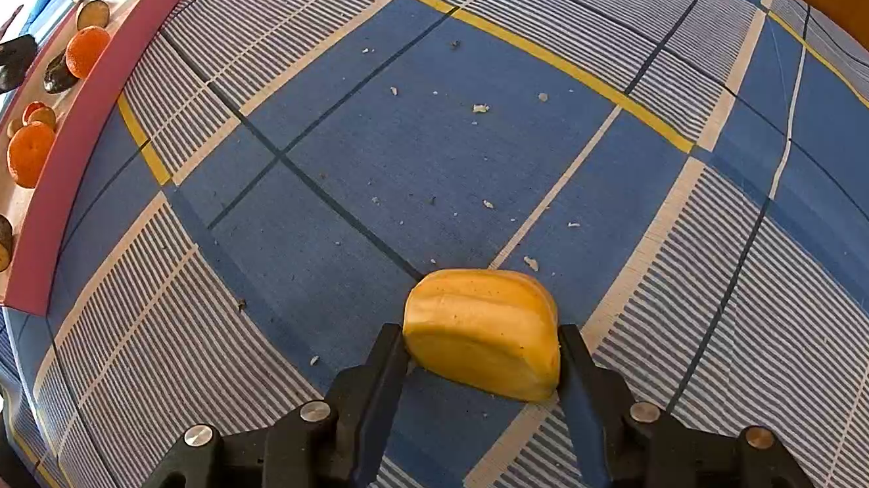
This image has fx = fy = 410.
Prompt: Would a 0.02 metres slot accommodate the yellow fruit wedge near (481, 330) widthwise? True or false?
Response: false

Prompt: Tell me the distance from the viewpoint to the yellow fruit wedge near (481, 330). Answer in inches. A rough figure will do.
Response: 4 inches

